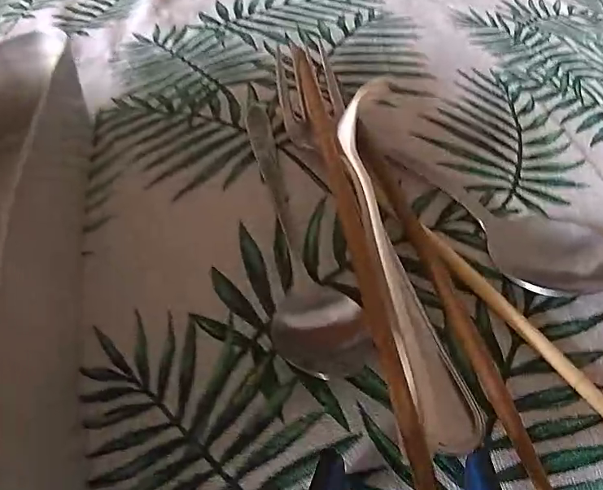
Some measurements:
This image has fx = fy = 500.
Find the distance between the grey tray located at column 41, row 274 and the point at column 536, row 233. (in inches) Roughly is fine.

about 7 inches

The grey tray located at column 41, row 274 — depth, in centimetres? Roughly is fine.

about 13 centimetres

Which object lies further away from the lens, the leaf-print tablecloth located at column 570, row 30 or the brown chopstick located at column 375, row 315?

the leaf-print tablecloth

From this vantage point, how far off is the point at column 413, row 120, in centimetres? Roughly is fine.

about 22 centimetres

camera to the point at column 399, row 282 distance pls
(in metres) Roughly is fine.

about 0.15 metres

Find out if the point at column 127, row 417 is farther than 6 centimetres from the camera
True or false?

true

